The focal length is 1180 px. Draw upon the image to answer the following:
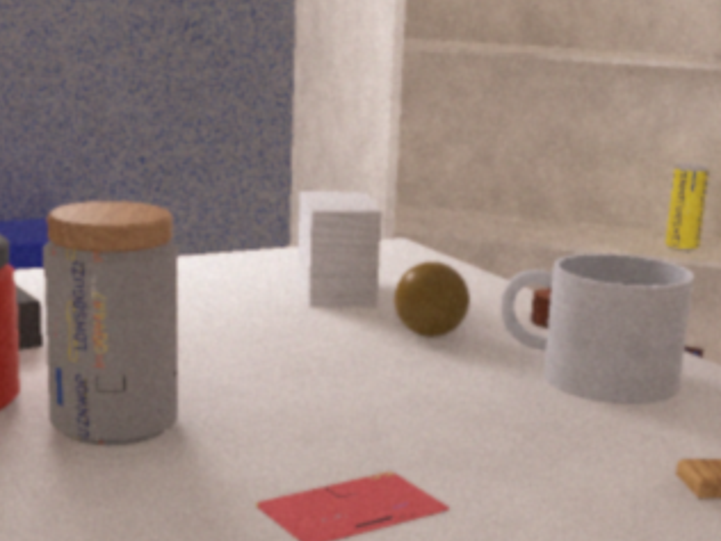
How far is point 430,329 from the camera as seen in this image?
34.14 inches

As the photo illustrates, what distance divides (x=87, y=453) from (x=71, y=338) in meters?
0.064

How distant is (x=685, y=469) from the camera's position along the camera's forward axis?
637 millimetres

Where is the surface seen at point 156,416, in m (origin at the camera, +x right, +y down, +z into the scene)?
(-0.116, 0.083, 0.665)

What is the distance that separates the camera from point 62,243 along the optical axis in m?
0.637

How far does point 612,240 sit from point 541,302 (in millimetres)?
1057

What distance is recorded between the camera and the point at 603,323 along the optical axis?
75.3 cm

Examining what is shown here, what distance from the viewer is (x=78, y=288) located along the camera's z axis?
0.635m

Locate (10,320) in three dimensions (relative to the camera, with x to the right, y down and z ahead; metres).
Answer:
(-0.207, 0.030, 0.697)

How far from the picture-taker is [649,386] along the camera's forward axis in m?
0.762

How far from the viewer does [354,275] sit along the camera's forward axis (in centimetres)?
95.3

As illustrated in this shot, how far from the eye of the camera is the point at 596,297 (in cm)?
75.2
